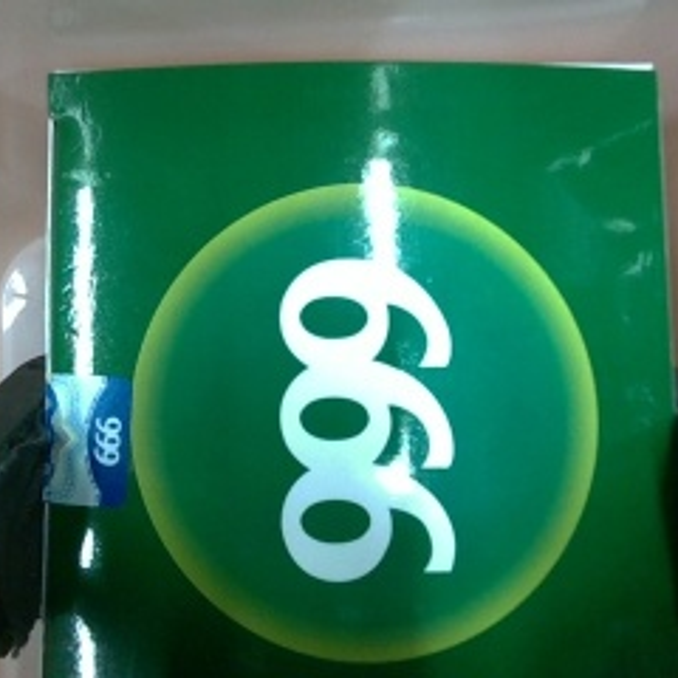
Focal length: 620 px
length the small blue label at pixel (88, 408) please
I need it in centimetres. Roughly 1.6 centimetres
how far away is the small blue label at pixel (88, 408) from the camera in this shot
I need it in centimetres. Roughly 7.7 centimetres
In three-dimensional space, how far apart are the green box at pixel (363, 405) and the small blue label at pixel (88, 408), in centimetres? Roughly 3.4 centimetres
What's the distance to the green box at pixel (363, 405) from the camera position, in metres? Roughly 0.076 metres
